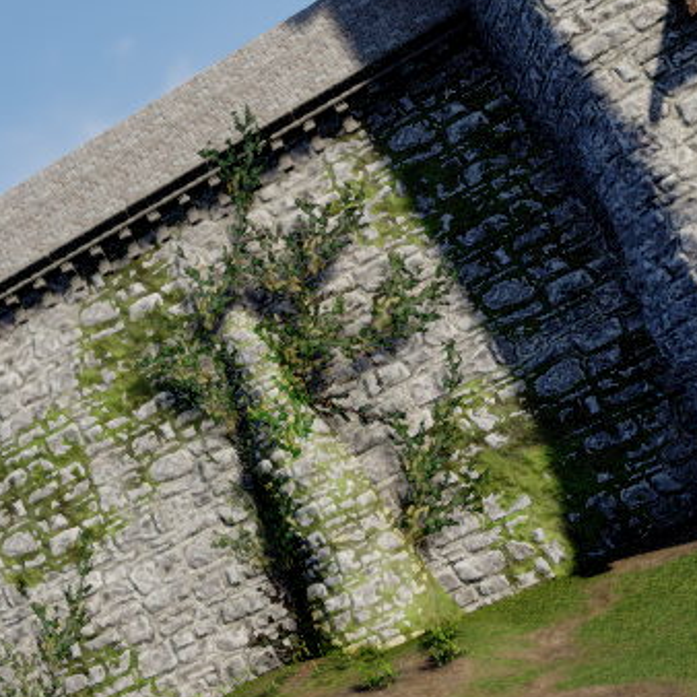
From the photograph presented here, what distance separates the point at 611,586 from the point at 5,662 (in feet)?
51.0

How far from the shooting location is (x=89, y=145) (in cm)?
1880

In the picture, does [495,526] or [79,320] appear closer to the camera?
[495,526]

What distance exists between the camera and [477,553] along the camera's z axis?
16.9 metres

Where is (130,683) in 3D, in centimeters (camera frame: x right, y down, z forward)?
(-588, 906, 1666)

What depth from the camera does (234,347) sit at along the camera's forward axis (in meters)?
17.7

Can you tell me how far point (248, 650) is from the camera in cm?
1671

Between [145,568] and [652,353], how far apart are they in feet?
45.9

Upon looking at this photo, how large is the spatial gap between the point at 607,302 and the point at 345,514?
831cm

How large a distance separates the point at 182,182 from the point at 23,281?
18.2 ft

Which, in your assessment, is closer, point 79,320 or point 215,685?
point 215,685

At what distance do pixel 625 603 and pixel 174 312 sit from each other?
42.0 feet

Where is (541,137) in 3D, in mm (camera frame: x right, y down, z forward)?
(4755, -5432, 18616)

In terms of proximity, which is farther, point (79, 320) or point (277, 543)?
point (79, 320)

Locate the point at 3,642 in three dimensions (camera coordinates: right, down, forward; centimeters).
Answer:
(-972, 830, 1680)

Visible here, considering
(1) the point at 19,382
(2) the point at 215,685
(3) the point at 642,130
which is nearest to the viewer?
(3) the point at 642,130

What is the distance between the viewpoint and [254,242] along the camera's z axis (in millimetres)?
18554

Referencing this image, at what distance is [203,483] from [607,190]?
12028 mm

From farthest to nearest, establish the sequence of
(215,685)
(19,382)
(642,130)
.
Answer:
(19,382) > (215,685) > (642,130)

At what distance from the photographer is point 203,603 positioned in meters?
16.9

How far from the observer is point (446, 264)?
59.6 ft

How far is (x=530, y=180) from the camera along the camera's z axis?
60.5ft

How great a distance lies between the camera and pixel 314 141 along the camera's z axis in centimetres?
1881
